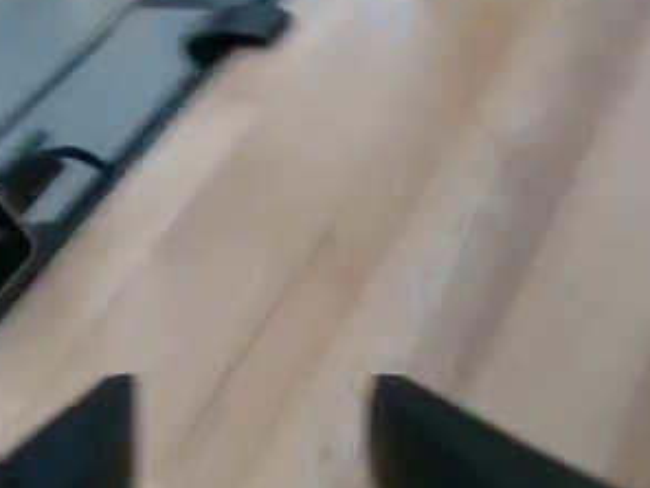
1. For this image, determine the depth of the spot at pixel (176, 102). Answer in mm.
358
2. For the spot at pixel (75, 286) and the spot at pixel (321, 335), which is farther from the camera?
spot at pixel (75, 286)
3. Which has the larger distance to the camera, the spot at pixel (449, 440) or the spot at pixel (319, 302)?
spot at pixel (319, 302)
